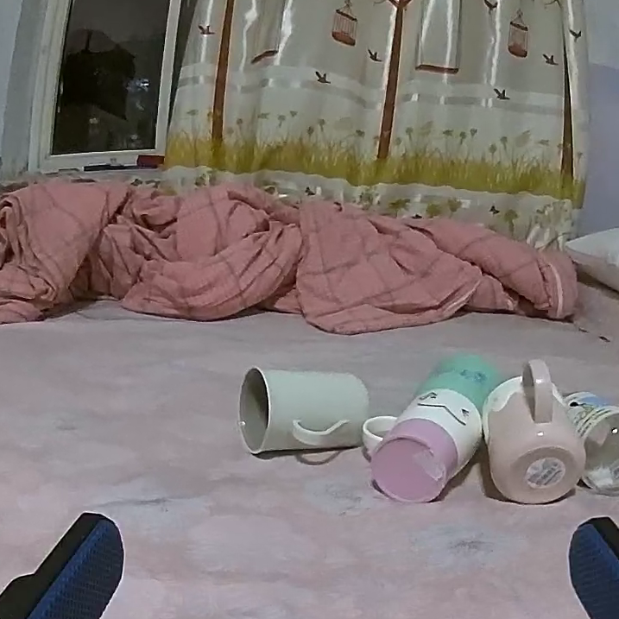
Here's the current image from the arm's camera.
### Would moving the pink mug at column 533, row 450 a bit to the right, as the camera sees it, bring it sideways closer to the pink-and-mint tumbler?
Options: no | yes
no

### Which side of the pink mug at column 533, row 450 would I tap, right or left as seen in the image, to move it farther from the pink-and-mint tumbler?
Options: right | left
left

